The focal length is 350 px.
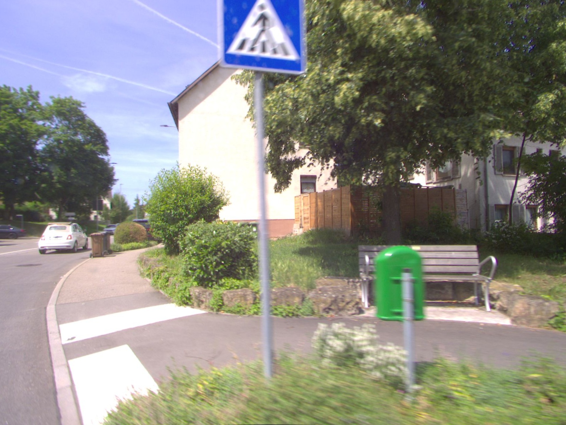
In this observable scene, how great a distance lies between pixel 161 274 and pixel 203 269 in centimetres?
222

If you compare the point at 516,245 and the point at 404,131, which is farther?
the point at 516,245

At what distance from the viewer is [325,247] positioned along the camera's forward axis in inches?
447

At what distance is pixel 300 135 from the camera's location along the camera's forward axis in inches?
236

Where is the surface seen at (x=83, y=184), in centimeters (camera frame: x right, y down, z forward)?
(-2585, -344, 4389)

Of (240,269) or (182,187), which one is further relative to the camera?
(182,187)

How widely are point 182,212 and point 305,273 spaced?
5.50 metres

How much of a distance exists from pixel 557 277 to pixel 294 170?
19.2ft

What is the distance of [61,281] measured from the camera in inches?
313

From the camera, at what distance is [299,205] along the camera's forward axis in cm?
1897

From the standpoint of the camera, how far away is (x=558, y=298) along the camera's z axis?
5512 mm

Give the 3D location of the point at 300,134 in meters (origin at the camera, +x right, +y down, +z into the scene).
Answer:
(0.29, -1.25, 5.82)

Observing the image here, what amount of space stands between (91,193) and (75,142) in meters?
7.39

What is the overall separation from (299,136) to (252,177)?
13.1 meters

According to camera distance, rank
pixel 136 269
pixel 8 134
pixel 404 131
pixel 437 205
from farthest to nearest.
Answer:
pixel 8 134 > pixel 437 205 > pixel 136 269 > pixel 404 131

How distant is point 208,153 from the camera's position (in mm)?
18364

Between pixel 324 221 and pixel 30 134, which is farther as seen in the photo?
pixel 30 134

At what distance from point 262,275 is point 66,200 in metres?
50.5

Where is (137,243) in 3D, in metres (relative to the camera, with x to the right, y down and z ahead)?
(-7.11, 1.45, 16.58)

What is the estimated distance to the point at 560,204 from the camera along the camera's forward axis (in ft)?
34.2

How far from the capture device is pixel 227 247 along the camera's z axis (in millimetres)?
5869

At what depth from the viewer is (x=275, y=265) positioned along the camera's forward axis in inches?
271

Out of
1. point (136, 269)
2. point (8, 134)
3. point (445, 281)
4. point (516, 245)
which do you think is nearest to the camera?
point (445, 281)
